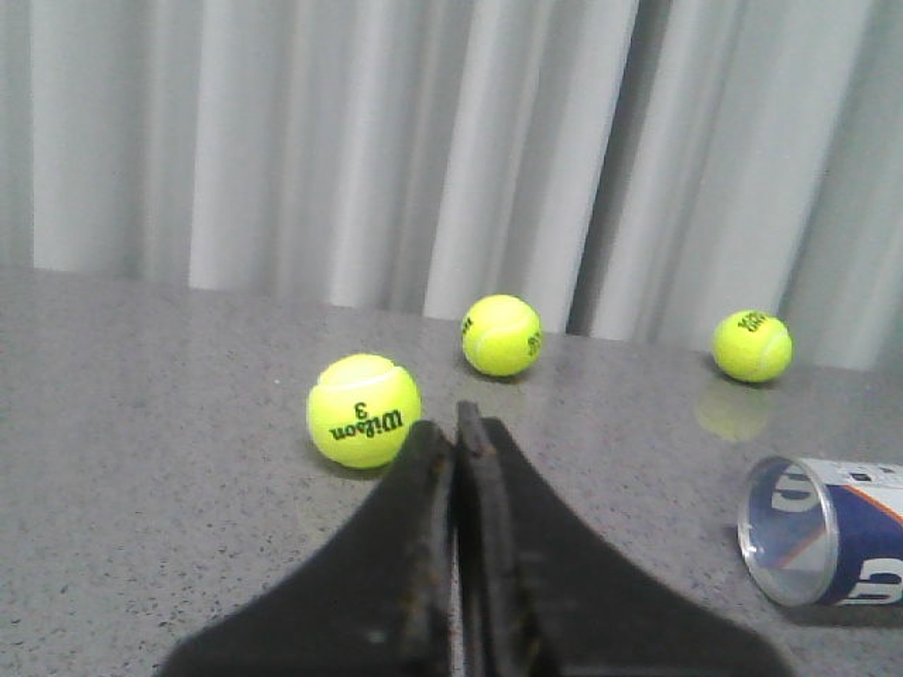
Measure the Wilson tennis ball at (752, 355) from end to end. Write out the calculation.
Real span: about 6.4 cm
Opposite edges: (752, 310), (752, 381)
Span in pixels = 381 - 310 = 71 px
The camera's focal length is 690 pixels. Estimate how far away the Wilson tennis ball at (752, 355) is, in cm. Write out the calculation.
Depth = focal length * real span / span in pixels = 690 * 6.4 / 71 = 62.2 cm
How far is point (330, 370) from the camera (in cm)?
40.9
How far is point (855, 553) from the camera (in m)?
0.322
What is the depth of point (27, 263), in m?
0.662
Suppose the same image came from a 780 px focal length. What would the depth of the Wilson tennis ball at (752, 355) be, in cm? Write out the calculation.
Depth = focal length * real span / span in pixels = 780 * 6.4 / 71 = 70.3 cm
